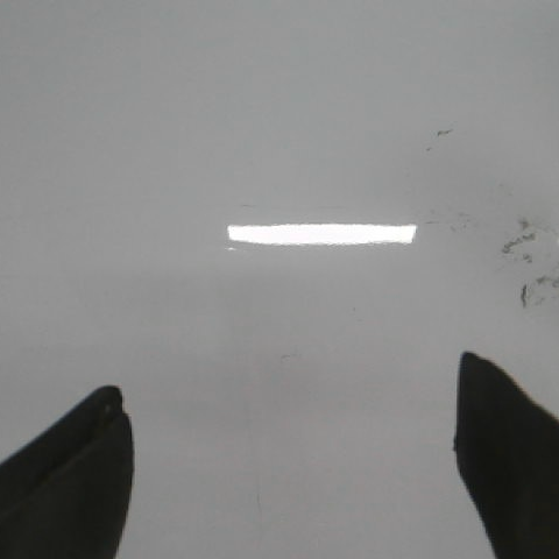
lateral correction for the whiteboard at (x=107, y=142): left
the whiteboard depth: 38 centimeters
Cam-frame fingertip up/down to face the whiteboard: up
